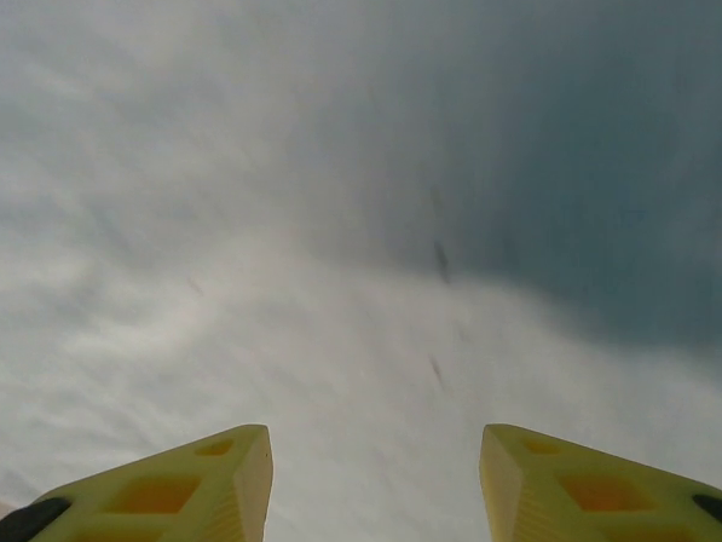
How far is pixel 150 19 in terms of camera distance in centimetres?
14.8

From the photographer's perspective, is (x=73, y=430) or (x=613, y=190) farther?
(x=73, y=430)

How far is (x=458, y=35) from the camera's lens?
114 millimetres

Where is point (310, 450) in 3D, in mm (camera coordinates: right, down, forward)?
(-17, 59, 154)

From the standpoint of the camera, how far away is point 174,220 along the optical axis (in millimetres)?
158

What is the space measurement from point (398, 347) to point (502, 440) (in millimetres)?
57

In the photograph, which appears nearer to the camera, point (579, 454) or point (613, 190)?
point (579, 454)

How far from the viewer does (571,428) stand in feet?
0.397

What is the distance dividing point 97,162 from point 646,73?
0.168 m

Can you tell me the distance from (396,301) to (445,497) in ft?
0.198

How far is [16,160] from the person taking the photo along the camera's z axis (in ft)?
0.600

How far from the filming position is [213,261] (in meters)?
0.155

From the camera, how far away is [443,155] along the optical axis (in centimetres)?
12.1

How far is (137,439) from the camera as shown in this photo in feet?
0.608

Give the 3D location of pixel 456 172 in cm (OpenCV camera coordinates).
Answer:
(2.4, -2.5, 12.1)

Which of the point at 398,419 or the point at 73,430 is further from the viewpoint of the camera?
the point at 73,430

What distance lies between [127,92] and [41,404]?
0.460ft

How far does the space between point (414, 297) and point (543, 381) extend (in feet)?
0.132

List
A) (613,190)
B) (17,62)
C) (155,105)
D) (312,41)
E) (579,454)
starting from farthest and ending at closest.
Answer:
(17,62)
(155,105)
(312,41)
(613,190)
(579,454)

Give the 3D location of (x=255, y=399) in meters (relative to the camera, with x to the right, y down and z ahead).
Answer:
(-0.035, 0.043, 0.159)

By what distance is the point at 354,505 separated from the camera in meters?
0.151

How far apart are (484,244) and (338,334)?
0.051 m

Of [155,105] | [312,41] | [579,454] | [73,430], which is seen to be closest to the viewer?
[579,454]
